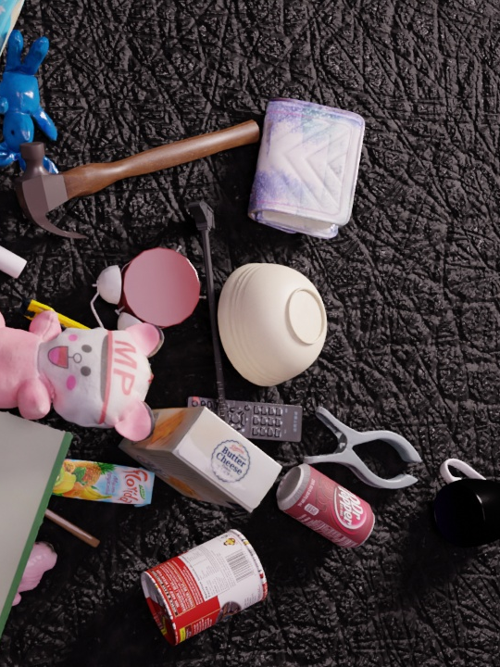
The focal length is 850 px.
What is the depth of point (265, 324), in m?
0.971
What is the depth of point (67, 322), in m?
0.956
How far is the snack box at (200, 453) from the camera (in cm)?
90.5
